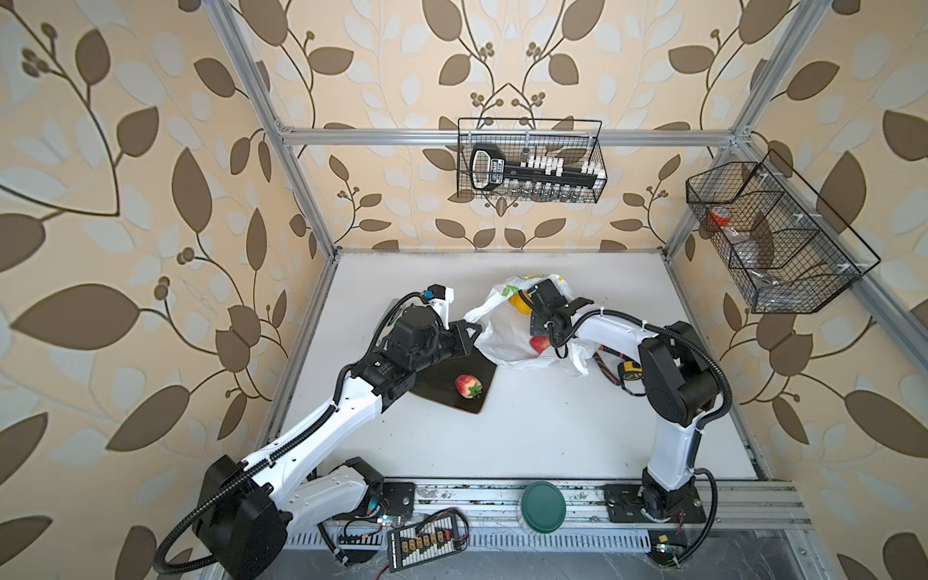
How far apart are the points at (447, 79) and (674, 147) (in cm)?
62.9
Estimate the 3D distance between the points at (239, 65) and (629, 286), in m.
1.185
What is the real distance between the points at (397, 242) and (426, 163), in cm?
33.5
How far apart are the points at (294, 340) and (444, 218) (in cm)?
59.2
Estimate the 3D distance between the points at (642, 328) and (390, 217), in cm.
85.6
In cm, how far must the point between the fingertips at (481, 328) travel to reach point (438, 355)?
14.5
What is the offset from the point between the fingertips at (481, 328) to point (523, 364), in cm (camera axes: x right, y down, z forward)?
10.4, 10.0, 10.1
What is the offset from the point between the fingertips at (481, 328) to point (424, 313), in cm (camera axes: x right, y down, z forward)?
-9.6, -4.4, -17.1
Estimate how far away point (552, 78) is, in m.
0.843
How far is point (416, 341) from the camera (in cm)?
59.1
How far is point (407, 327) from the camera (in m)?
0.564
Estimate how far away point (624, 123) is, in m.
0.920
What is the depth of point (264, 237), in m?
0.929
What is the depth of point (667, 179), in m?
1.045
